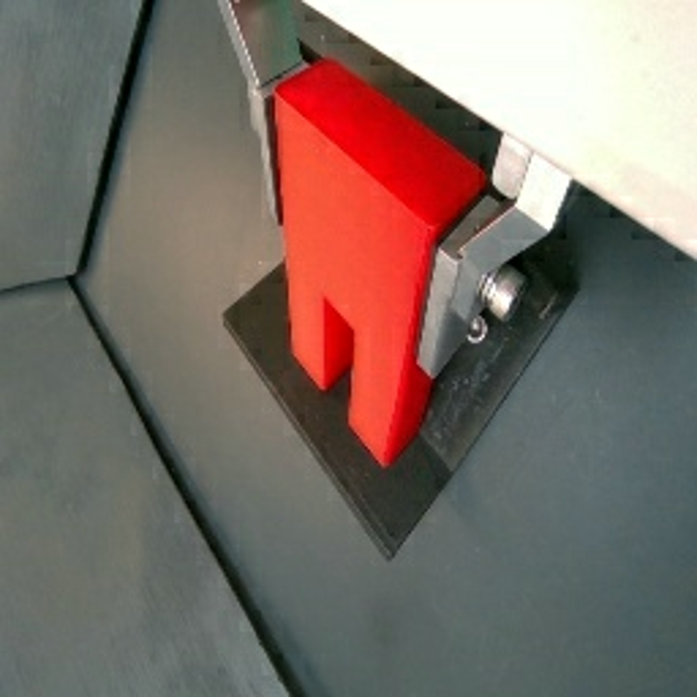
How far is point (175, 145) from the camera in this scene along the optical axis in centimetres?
28.0

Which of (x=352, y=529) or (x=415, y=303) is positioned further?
(x=352, y=529)

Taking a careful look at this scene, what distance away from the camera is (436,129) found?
0.188 meters

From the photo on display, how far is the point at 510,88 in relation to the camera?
0.240 ft

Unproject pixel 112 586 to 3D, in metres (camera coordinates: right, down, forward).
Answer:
(-0.146, 0.115, 0.269)

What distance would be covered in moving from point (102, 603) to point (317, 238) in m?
0.240

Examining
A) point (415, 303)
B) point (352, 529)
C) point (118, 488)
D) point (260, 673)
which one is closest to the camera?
point (415, 303)

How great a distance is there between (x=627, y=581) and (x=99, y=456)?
0.315 metres

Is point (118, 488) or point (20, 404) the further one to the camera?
point (20, 404)

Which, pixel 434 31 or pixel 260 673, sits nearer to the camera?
pixel 434 31

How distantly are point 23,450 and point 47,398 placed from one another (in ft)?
0.103

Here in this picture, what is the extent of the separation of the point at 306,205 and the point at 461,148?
0.082m

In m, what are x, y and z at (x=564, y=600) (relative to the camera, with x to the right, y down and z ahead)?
(0.093, 0.078, 0.175)

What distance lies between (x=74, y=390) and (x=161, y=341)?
80 mm

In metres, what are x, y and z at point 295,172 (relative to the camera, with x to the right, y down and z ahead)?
(-0.015, -0.043, 0.138)

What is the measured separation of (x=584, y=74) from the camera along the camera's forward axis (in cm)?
6.4

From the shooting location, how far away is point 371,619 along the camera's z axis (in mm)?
226

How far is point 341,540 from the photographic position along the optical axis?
233mm

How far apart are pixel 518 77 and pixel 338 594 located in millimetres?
218

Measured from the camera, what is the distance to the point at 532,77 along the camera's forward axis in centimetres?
7.0

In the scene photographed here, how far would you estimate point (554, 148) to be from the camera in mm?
72

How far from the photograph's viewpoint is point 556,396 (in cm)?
17.1

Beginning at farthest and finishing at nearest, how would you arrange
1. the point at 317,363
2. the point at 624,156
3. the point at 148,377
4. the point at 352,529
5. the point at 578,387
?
the point at 148,377, the point at 352,529, the point at 317,363, the point at 578,387, the point at 624,156
